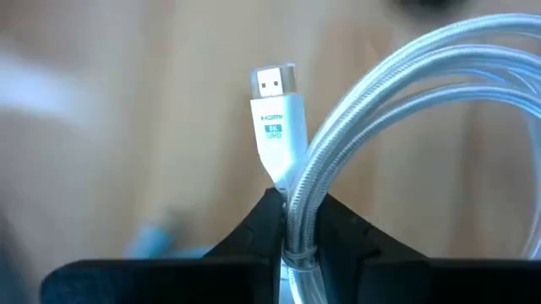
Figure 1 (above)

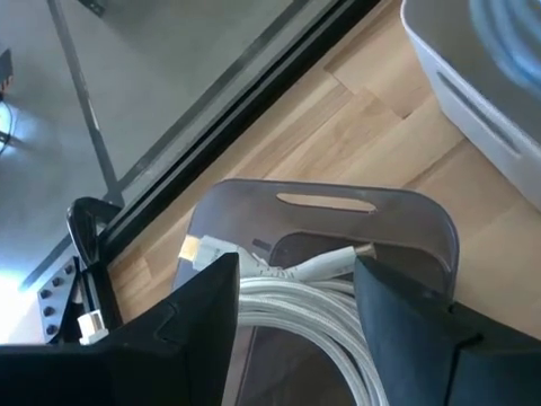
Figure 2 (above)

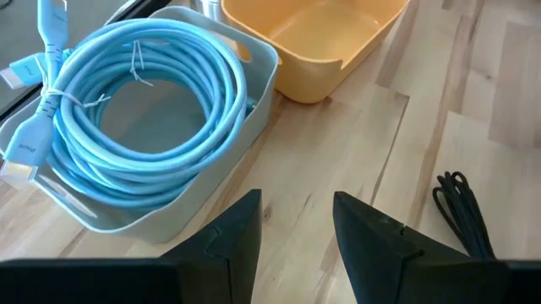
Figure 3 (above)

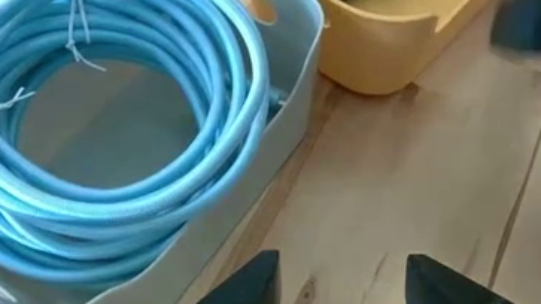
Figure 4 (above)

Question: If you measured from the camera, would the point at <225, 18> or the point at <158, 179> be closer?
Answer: The closer one is the point at <158, 179>.

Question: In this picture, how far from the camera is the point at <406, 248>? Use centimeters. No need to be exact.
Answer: I'd estimate 25 cm.

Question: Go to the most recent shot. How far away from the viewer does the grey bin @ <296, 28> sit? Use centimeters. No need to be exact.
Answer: 26 cm, roughly.

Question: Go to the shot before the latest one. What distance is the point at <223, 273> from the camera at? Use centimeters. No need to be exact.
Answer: About 6 cm.

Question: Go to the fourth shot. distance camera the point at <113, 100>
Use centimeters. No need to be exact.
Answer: 32 cm or so.

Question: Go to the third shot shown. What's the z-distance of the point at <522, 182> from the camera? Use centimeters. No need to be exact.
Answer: Looks like 26 cm.

